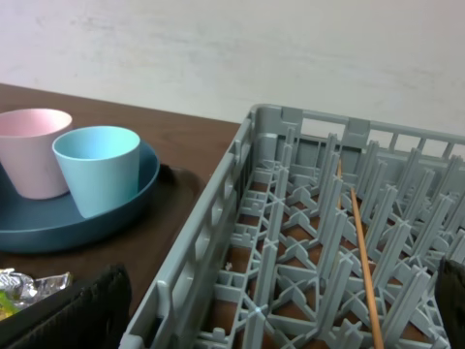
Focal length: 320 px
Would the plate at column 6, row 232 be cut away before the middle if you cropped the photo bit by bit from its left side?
Yes.
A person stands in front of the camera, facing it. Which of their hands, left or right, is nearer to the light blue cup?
Right.
